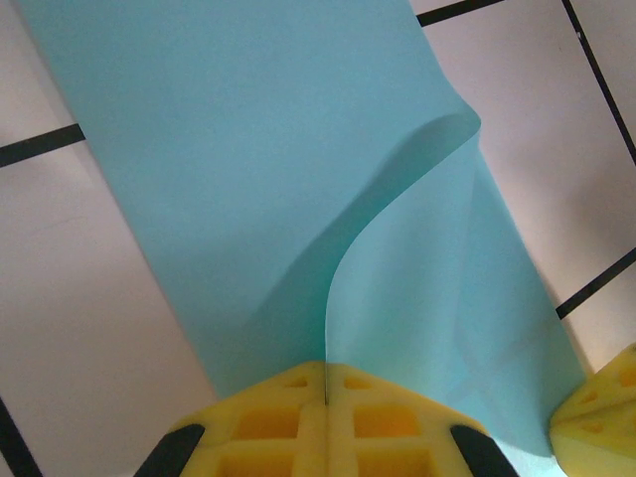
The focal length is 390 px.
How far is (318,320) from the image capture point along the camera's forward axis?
0.10 m

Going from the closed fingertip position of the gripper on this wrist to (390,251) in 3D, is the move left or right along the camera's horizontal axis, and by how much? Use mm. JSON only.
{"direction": "right", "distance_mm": 18}

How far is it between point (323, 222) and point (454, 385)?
0.06 metres

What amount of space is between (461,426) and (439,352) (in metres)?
0.04

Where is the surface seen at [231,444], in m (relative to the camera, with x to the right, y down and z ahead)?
(-0.013, 0.031, 0.059)

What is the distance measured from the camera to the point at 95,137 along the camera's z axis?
8.6 centimetres

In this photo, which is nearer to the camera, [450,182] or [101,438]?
[101,438]

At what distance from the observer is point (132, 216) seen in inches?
3.42

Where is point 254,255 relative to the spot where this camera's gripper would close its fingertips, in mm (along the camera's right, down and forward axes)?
(-16, -31, 1)

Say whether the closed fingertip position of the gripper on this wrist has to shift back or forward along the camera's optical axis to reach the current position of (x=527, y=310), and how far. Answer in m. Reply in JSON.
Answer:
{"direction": "forward", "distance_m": 0.025}

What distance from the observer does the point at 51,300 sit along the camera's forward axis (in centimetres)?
8.0

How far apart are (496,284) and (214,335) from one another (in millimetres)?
82

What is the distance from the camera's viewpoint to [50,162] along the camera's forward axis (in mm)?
83

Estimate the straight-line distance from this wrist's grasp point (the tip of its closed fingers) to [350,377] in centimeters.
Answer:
1.3

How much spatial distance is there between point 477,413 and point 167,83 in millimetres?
119

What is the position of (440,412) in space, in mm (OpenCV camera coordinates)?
(22, 30, 68)

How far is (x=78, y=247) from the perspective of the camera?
0.272ft

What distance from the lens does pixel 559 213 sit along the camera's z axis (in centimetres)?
12.8

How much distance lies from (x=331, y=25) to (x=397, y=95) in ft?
0.09

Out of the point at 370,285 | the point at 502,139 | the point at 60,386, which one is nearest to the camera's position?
the point at 60,386

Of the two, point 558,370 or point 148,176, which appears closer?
point 148,176

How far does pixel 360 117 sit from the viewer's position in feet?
0.35

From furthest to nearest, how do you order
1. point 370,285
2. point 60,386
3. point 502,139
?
point 502,139
point 370,285
point 60,386

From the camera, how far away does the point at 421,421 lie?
0.215 ft

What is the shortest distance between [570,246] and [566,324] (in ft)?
0.08

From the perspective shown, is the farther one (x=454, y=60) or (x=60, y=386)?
(x=454, y=60)

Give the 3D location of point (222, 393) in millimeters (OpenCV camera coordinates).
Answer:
(-21, 35, 89)
